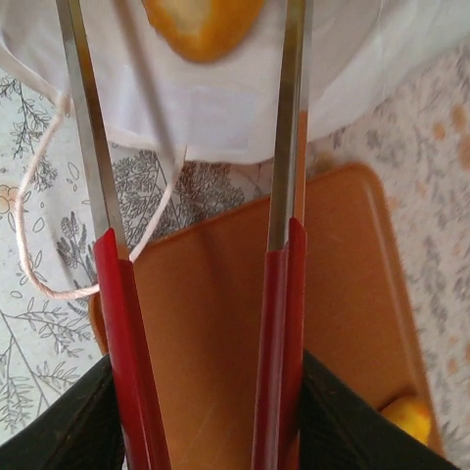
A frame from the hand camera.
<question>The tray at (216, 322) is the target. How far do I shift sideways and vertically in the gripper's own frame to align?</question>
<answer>right 0.011 metres, then down 0.104 metres</answer>
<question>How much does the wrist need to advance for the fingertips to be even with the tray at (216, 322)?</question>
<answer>~0.144 metres</answer>
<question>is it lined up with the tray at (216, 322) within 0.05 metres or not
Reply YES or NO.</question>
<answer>NO</answer>
